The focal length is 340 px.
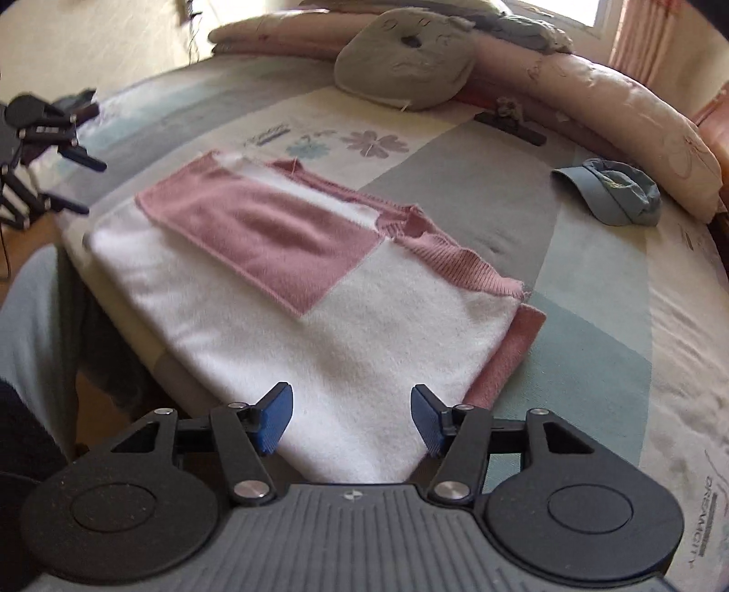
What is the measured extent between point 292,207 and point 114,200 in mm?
314

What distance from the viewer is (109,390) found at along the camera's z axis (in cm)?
50.5

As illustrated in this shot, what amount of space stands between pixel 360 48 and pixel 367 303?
726 millimetres

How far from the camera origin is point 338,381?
244 mm

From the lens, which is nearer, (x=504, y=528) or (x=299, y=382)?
(x=504, y=528)

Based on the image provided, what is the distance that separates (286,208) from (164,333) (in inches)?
7.18

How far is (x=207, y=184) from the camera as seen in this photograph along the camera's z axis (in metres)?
0.399

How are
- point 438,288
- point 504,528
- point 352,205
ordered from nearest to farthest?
point 504,528 < point 438,288 < point 352,205

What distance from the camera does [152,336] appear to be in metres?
0.278

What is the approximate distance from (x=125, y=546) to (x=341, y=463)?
184 millimetres

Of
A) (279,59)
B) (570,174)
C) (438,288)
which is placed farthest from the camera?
(279,59)

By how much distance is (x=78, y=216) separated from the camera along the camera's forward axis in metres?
0.389

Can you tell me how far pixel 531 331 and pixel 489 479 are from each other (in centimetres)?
13.4

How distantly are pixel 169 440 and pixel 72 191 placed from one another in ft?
2.128

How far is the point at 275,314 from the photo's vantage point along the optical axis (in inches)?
10.82

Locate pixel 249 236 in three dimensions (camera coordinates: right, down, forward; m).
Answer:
(-0.104, -0.077, 0.325)

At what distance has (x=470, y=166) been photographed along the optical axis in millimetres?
481

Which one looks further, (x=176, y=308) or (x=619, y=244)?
(x=619, y=244)

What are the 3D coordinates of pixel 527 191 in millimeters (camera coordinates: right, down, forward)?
(271, -188, 452)

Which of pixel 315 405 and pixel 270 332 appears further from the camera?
pixel 270 332

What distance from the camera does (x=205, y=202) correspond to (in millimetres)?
360

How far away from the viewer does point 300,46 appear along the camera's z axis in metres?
0.901

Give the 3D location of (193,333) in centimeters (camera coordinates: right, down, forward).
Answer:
(-13.5, 1.8, 26.5)
